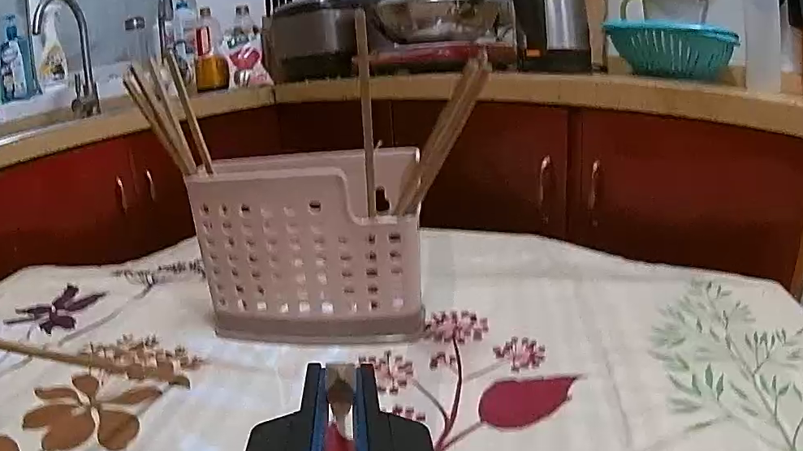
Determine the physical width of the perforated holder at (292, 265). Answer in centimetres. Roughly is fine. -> That'd be about 18 centimetres.
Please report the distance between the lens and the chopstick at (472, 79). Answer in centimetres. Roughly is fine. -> Depth: 28 centimetres.
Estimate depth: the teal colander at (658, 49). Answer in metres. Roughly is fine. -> Depth: 0.74 metres.
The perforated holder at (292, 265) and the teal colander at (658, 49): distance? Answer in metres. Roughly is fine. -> Close to 0.82 metres.
